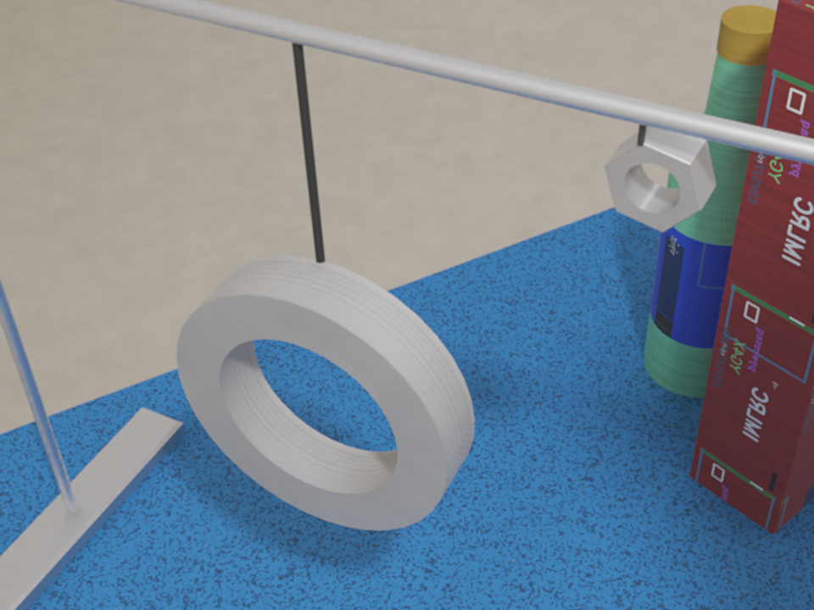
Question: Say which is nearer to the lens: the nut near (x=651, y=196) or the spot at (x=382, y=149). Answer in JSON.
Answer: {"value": "nut near (x=651, y=196)"}

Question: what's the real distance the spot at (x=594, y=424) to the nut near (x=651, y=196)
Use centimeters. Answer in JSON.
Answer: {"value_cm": 36.2}

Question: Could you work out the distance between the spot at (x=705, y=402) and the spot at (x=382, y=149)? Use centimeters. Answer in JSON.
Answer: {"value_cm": 191.3}

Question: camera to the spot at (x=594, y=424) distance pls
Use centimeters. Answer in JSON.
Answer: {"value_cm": 68.3}

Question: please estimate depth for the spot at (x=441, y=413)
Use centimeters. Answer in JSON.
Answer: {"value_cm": 40.3}

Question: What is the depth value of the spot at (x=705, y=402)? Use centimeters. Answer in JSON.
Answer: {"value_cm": 60.9}

